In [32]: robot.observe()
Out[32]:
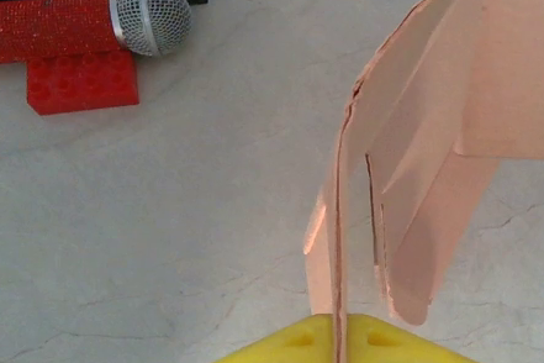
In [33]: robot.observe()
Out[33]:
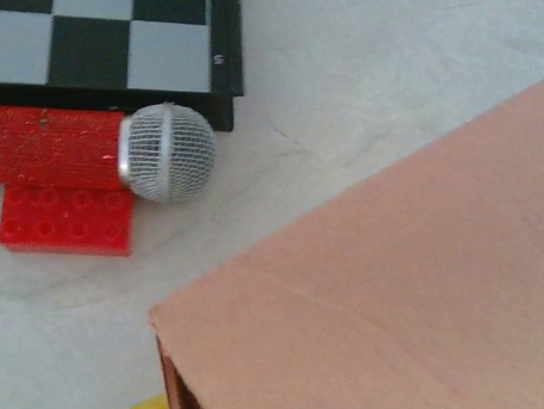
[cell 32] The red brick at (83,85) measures 3.6 cm across.
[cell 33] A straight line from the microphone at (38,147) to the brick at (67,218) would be 3.7 cm long.
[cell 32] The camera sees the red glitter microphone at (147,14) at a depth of 30.0 cm.
